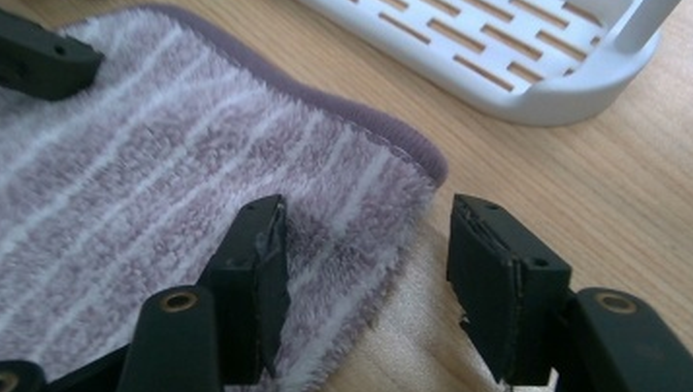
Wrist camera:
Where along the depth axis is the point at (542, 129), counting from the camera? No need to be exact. 5in
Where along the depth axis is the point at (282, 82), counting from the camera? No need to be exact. 5in
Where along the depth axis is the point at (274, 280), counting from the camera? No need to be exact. 3in
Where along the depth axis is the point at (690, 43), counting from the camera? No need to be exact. 6in
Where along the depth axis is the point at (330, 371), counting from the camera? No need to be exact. 4in
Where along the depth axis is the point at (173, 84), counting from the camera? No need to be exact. 5in
